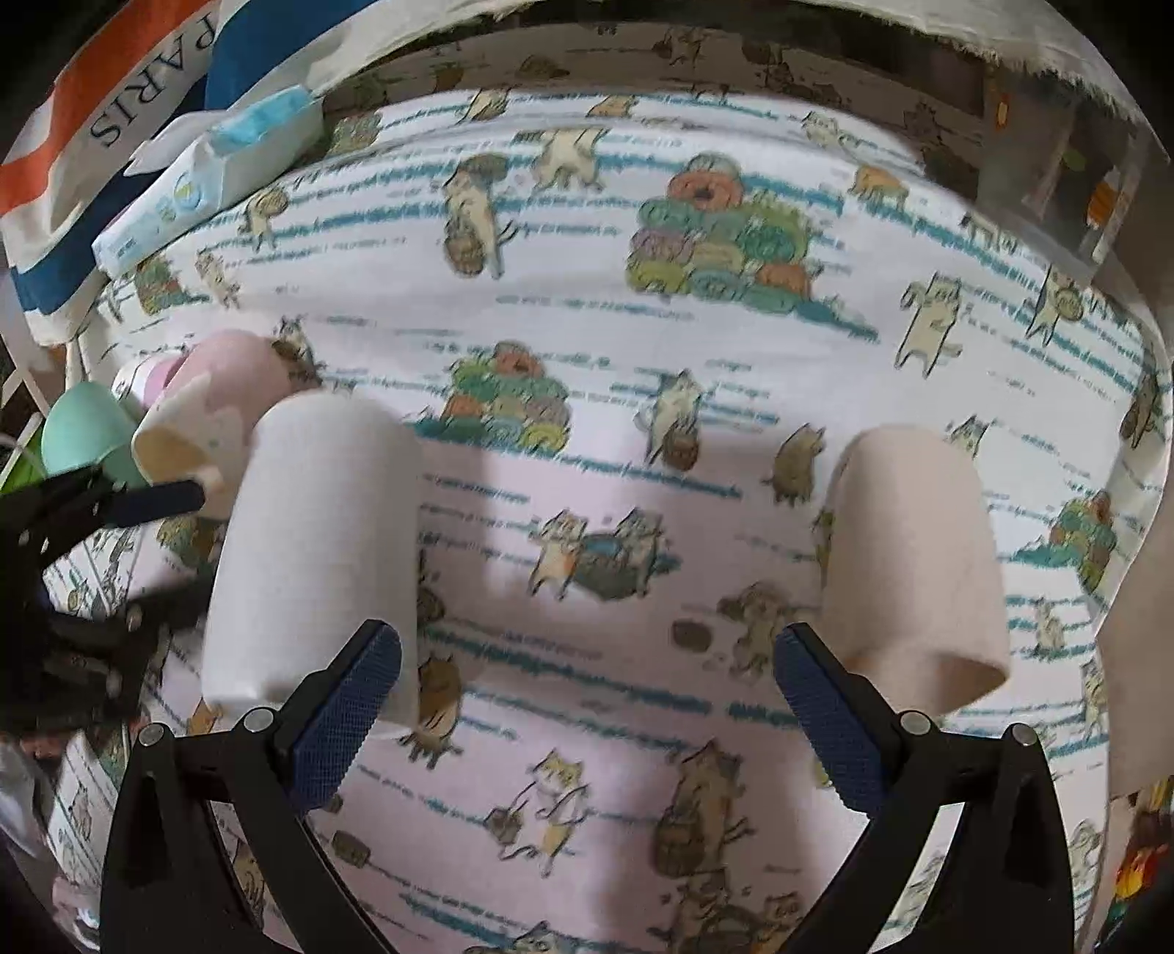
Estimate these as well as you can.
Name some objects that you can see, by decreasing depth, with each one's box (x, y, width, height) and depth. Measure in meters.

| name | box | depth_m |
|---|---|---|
| white cup | [202, 392, 219, 336] | 0.116 |
| beige paper cup | [820, 426, 190, 290] | 0.108 |

